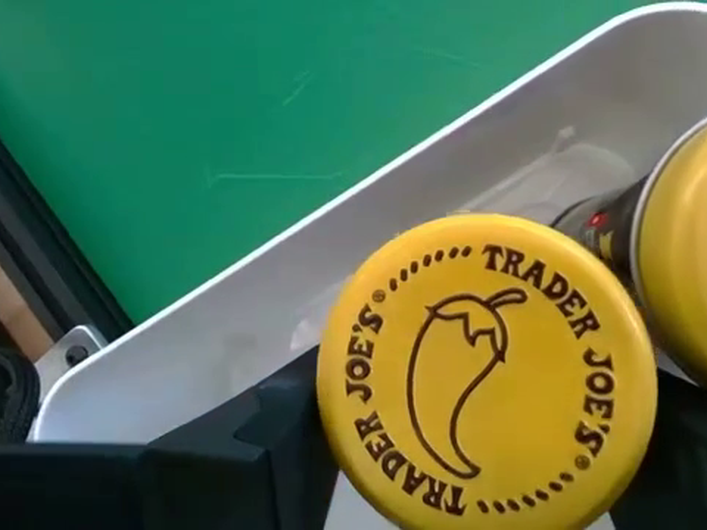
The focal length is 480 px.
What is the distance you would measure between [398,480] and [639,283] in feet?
0.15

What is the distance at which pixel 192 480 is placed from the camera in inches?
1.81

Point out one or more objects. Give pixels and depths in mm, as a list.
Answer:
- white tray (371, 221): 133 mm

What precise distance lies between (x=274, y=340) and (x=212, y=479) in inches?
5.67

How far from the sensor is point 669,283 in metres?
0.06

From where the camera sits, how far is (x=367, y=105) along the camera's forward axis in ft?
0.62

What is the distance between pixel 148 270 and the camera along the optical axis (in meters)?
0.21

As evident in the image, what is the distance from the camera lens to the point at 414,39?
184 millimetres

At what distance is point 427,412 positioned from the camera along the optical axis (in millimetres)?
67

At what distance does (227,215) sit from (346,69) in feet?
0.25

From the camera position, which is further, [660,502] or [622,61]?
[622,61]

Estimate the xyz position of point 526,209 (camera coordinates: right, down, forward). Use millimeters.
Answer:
(63, -20, 169)

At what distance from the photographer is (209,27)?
20.4 cm

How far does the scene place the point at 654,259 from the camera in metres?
0.07

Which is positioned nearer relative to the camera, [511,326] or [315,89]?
[511,326]

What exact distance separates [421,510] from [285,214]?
15.0cm

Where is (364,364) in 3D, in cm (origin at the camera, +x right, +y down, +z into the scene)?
(0.2, 1.4, 6.9)
